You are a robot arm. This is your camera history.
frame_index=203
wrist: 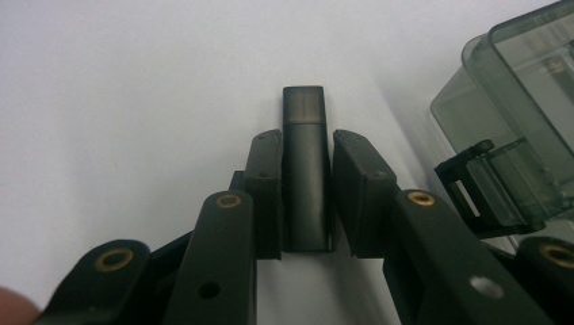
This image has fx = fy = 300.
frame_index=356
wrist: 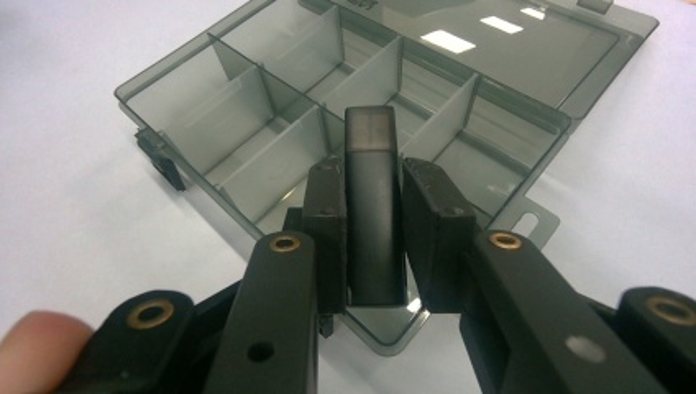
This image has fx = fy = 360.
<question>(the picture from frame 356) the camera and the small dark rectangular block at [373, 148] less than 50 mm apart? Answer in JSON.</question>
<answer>{"value": false}</answer>
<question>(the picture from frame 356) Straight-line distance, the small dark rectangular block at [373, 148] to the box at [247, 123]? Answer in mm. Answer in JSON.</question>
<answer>{"value_mm": 120}</answer>
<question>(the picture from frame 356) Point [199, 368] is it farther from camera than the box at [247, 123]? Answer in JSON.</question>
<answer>{"value": false}</answer>
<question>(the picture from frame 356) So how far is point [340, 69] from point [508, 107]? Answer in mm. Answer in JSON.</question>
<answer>{"value_mm": 113}</answer>
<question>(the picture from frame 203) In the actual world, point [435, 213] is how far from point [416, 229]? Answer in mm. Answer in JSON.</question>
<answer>{"value_mm": 8}</answer>
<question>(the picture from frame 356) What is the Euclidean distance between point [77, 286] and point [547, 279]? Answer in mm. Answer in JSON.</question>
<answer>{"value_mm": 213}</answer>
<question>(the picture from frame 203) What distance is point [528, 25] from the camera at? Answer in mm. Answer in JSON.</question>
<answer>{"value_mm": 78}</answer>
